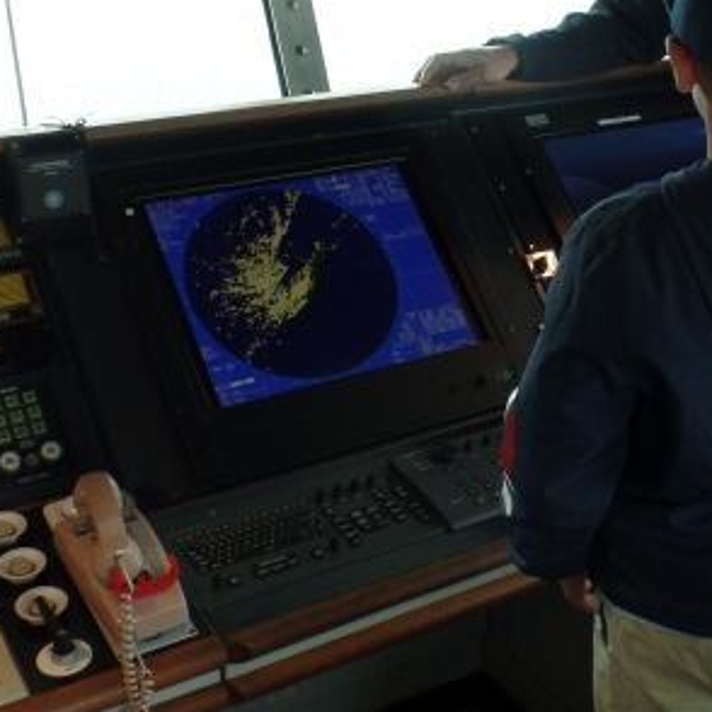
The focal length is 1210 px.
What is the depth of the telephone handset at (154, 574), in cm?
127.0
